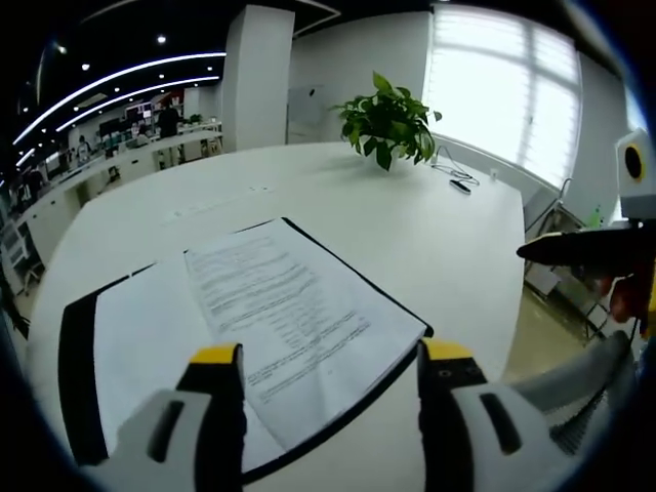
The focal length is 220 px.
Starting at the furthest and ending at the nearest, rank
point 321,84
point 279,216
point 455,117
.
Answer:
point 321,84 > point 455,117 > point 279,216

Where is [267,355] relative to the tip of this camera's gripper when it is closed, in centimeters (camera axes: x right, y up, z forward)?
(-6.1, -4.2, 5.7)

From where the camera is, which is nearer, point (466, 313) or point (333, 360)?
point (333, 360)

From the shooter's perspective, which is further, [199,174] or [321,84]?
[321,84]

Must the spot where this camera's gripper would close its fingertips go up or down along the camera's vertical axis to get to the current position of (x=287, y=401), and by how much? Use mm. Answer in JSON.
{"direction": "down", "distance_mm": 68}

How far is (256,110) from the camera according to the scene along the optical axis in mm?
2233

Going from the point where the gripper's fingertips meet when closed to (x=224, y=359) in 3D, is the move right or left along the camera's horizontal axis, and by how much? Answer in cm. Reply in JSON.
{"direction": "left", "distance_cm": 5.1}

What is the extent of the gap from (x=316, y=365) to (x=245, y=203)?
0.38m

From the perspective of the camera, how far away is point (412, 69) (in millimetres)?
1704

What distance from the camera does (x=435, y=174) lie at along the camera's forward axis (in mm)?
870

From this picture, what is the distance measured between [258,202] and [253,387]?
0.39m

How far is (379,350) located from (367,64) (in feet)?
10.20

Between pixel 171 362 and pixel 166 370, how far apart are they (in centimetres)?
1.1

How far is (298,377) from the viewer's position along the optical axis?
158mm

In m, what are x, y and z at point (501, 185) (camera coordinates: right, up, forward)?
(1.214, 0.428, 1.126)

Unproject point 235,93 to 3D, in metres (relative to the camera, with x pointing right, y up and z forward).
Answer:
(-1.147, 1.829, 1.940)

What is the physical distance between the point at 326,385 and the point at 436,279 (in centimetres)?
22.3

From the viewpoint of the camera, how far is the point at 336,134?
276.6 cm

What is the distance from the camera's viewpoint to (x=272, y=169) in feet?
2.20

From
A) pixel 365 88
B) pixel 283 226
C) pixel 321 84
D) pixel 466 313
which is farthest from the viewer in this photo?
pixel 321 84

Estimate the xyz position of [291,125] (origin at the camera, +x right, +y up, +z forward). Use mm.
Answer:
(-654, 2024, 3207)

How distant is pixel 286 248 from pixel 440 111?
2389 millimetres

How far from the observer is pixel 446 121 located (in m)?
1.76

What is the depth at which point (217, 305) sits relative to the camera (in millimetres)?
211

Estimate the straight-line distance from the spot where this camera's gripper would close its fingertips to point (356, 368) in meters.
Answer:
0.08

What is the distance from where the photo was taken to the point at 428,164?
106.9 cm

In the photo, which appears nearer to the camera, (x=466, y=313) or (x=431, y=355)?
(x=431, y=355)
